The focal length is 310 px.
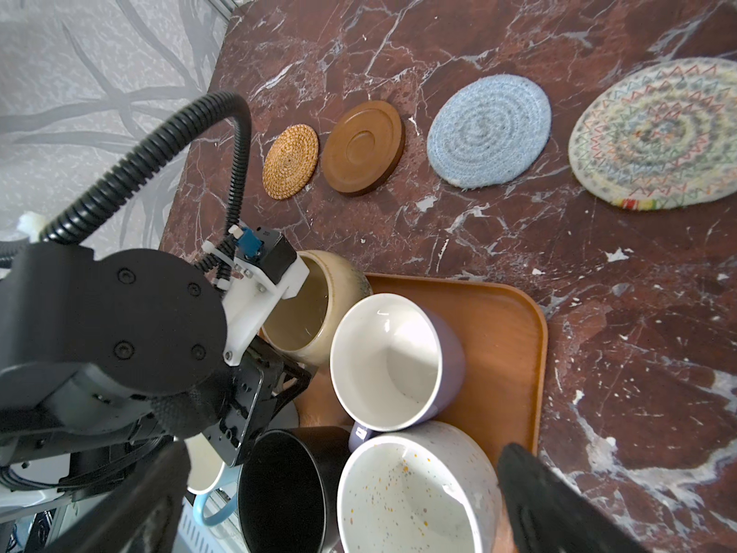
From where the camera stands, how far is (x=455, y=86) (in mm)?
339

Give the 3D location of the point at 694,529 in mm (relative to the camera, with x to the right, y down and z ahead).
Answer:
(189, 138, 201)

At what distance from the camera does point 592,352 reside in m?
0.240

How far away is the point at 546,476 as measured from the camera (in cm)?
7.9

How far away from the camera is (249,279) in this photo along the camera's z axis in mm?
221

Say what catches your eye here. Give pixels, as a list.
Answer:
- beige mug (319,307)

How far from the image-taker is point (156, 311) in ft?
0.372

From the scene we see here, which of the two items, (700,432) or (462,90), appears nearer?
(700,432)

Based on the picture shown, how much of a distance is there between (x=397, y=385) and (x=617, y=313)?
0.172m

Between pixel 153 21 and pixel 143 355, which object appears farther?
pixel 153 21

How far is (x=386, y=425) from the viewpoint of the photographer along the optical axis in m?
0.209

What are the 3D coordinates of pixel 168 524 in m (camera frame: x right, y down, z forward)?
(-0.054, 0.062, 0.078)

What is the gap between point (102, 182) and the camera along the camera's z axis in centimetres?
9.8

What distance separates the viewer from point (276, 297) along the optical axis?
22.7cm

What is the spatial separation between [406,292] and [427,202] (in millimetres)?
90

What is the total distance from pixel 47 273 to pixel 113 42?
704 millimetres

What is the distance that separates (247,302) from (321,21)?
1.519 feet

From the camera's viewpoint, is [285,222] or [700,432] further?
[285,222]
